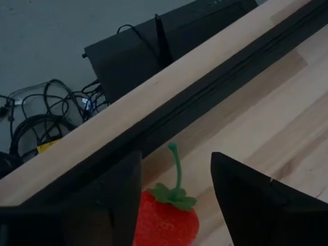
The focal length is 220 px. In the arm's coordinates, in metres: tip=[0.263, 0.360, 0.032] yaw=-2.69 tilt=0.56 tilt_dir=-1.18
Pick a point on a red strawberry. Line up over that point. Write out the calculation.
Red strawberry: pixel (165, 218)
Spot straight below the gripper: (169, 166)
Error right in the image ≈ -0.005 m
Error up in the image ≈ -0.030 m
Image right, in the arm's axes = (cos(yaw), sin(yaw)) = (cos(-2.69), sin(-2.69)) = (-0.900, -0.436)
Image up, in the arm's axes = (-sin(yaw), cos(yaw)) = (0.436, -0.900)
Move = error right × image right + error up × image up = -0.005 × (-0.900, -0.436) + (-0.030) × (0.436, -0.900) = (-0.009, 0.029) m
New position = tip + move = (0.263, 0.360) + (-0.009, 0.029) = (0.254, 0.389) m
Distance to move = √((-0.009)² + 0.029²) = 0.030 m
Lined up before the move (within 0.02 m)? 0.030 ≥ 0.02, so no
